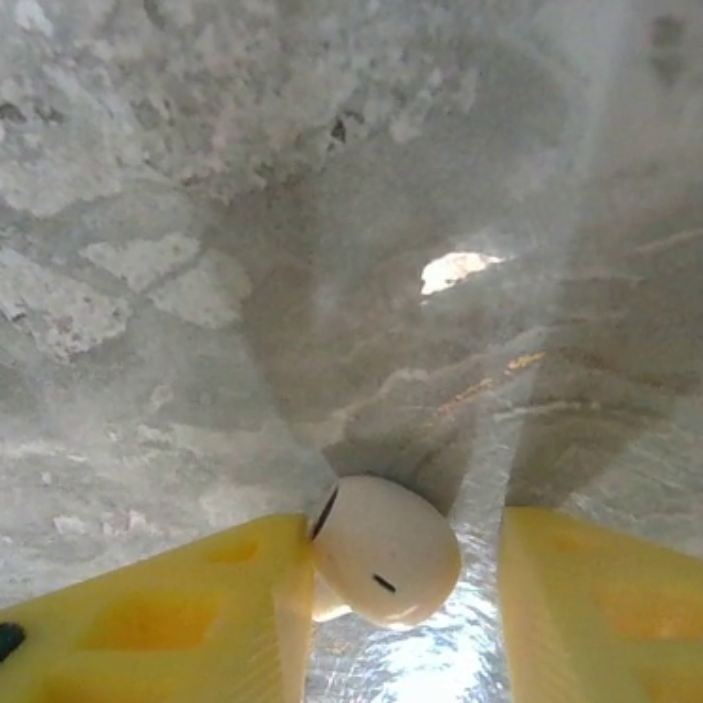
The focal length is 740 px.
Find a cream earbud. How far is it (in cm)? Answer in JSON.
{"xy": [388, 558], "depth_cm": 8.4}
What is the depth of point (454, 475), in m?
0.088
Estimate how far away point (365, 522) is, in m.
0.085
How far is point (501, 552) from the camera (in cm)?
8.9
